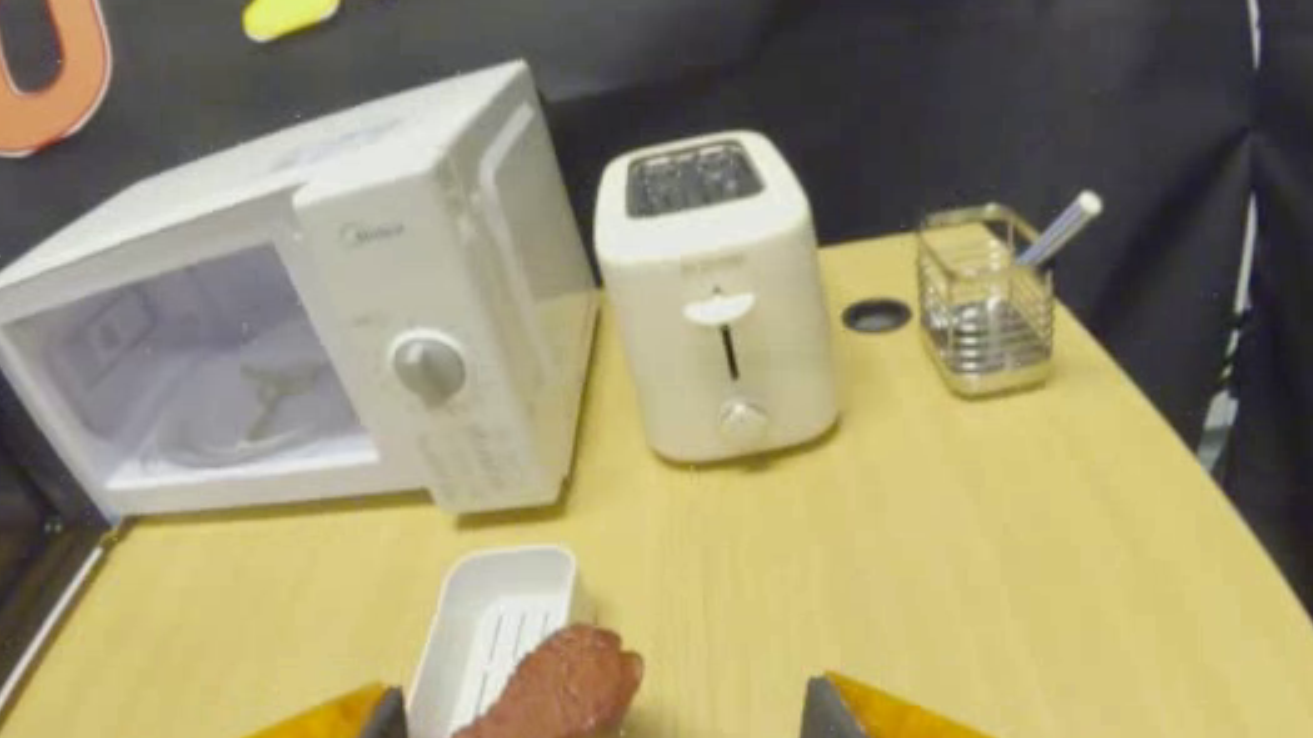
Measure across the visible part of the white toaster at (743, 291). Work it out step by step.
Actual size ≈ 12.2 cm
Endpoints: (615, 316), (822, 276)
Size in the image = √((822 − 615)² + (316 − 276)²) = 211 px
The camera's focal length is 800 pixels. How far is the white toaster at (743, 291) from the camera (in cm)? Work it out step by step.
Depth = focal length × actual size / size in the image = 800 × 12.2 / 211 = 46.3 cm
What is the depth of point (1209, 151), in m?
0.667
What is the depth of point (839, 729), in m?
0.121
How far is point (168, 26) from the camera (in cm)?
71.9
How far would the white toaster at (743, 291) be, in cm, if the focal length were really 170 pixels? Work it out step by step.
Depth = focal length × actual size / size in the image = 170 × 12.2 / 211 = 9.8 cm
